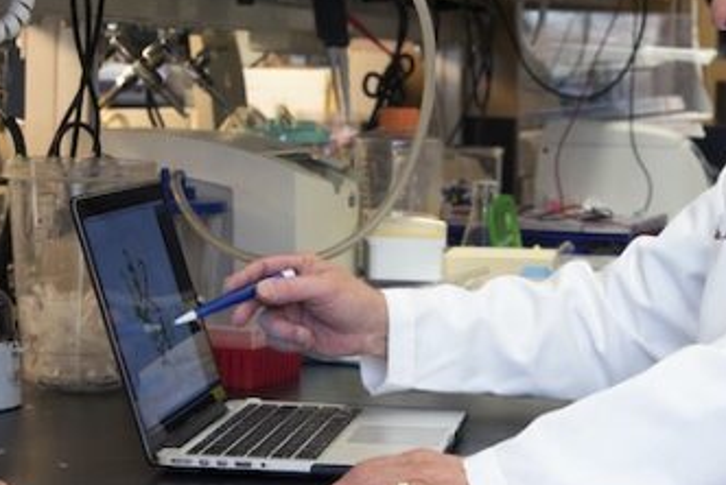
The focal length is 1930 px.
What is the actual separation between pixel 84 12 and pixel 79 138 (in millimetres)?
174

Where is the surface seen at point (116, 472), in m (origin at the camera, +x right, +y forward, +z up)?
(-0.22, 1.74, -0.21)

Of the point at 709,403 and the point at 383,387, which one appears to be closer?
the point at 709,403

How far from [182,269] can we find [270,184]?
43cm

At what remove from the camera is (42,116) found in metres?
3.08

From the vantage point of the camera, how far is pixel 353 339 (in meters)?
2.08

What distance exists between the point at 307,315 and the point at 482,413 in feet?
0.81

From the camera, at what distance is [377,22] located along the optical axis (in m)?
4.31

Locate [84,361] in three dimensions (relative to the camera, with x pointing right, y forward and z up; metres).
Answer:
(-0.31, 2.18, -0.13)

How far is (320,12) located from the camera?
292 cm

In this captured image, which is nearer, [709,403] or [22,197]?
[709,403]

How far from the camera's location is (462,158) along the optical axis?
3869 millimetres

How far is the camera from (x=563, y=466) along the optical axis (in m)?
1.62

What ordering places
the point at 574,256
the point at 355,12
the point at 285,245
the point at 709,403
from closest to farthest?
the point at 709,403, the point at 285,245, the point at 574,256, the point at 355,12

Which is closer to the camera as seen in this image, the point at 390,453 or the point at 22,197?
the point at 390,453

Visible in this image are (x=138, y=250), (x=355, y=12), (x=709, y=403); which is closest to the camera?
(x=709, y=403)

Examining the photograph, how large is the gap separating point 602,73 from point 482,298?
254 cm

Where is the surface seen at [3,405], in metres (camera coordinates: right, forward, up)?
(-0.38, 2.02, -0.17)

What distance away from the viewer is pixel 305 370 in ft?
7.90

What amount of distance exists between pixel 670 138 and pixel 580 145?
0.20 meters

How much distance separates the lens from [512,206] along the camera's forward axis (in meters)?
3.50

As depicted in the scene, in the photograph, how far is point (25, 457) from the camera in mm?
1795

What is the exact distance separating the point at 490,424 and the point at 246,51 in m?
2.42
